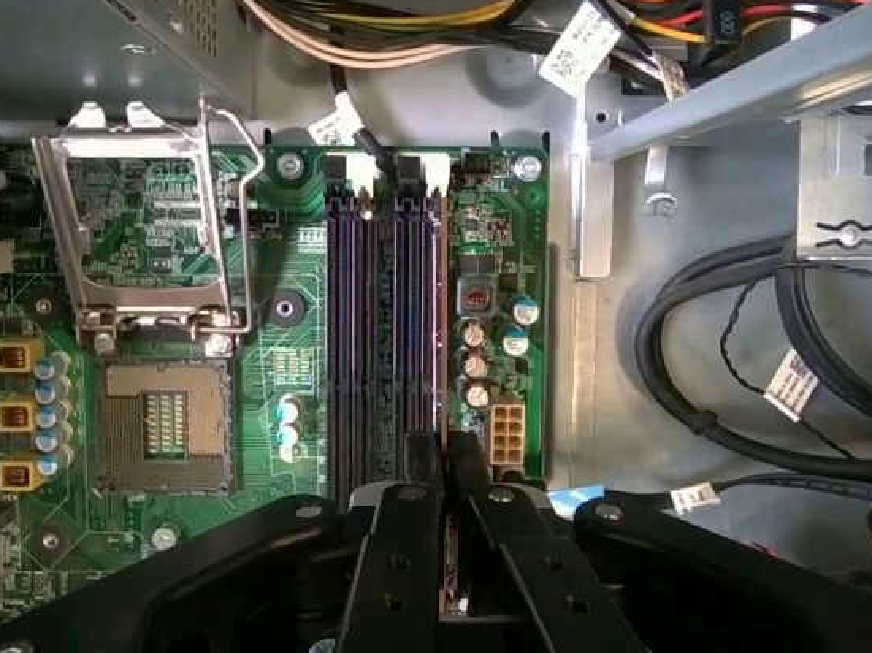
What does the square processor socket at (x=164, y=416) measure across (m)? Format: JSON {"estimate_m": 0.041}
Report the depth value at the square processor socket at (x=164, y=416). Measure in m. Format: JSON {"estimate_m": 0.193}
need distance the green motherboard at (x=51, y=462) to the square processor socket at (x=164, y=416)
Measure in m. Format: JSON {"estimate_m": 0.036}
